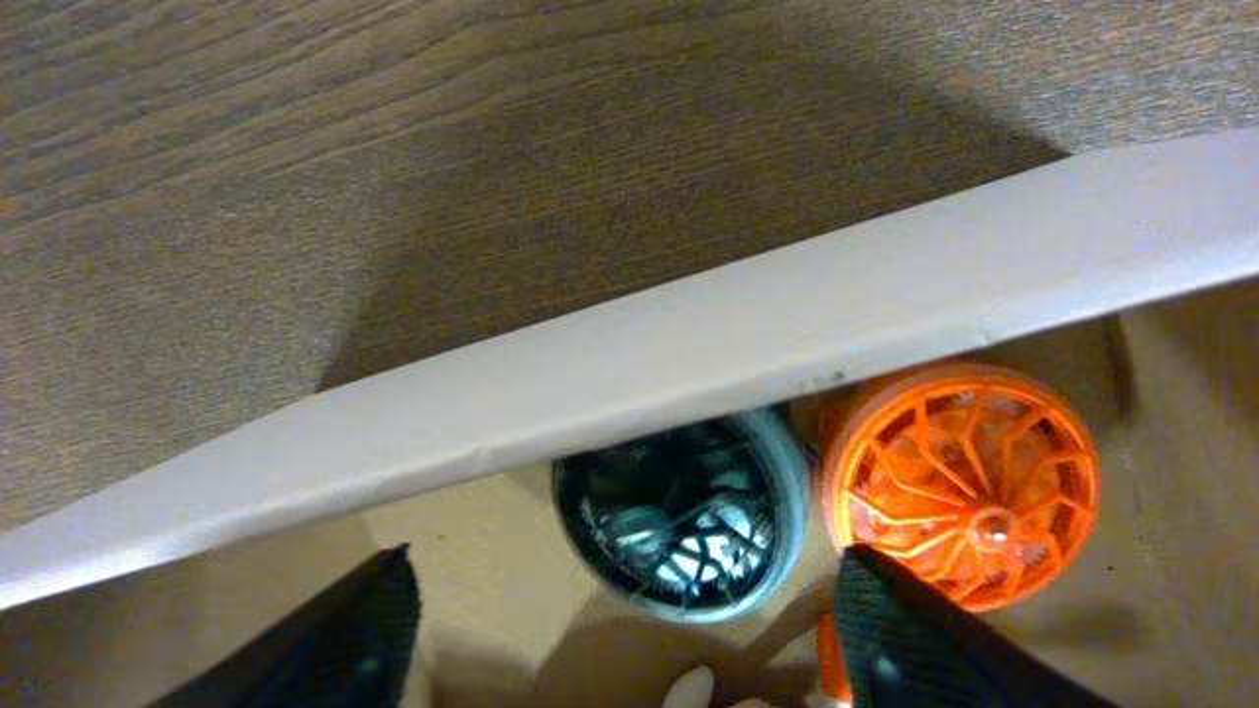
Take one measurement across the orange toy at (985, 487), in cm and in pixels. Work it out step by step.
Real size ~ 5.1 cm
Edges: (823, 487), (1096, 487)
Size in the image = 1096 - 823 = 273 px
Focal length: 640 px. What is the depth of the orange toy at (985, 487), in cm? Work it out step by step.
Distance from the camera = focal length * real size / size in the image = 640 * 5.1 / 273 = 12.0 cm
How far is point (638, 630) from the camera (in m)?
0.164
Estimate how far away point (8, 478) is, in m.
0.180
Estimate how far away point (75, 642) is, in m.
0.189
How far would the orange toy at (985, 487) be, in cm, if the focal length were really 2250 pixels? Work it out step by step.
Distance from the camera = focal length * real size / size in the image = 2250 * 5.1 / 273 = 42.0 cm
